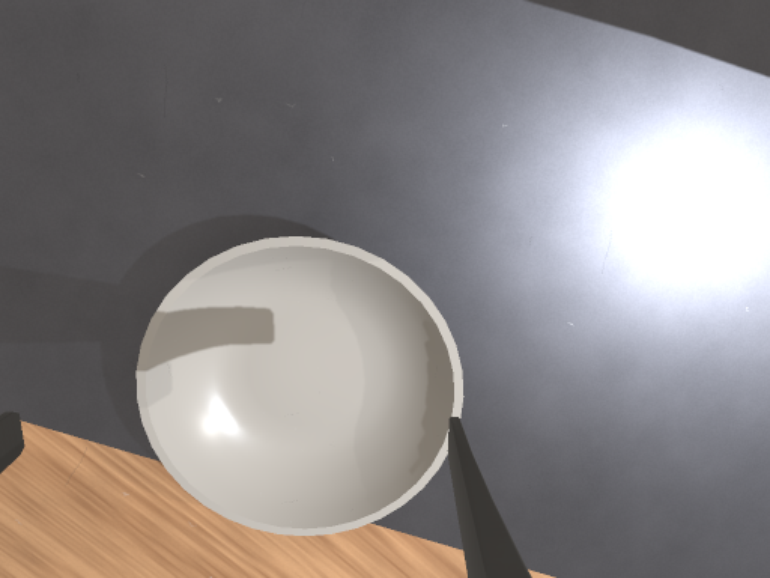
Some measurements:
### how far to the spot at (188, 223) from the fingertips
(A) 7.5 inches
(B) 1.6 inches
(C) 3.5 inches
(C) 3.5 inches

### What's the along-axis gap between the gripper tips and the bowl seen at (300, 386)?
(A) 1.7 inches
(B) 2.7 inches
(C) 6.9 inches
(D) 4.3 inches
(B) 2.7 inches

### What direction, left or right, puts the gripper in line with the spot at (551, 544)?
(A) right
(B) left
(A) right

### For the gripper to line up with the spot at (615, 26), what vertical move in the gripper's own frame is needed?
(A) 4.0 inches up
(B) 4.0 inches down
(A) 4.0 inches up

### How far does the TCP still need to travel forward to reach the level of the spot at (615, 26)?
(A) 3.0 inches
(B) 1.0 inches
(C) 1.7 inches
(A) 3.0 inches

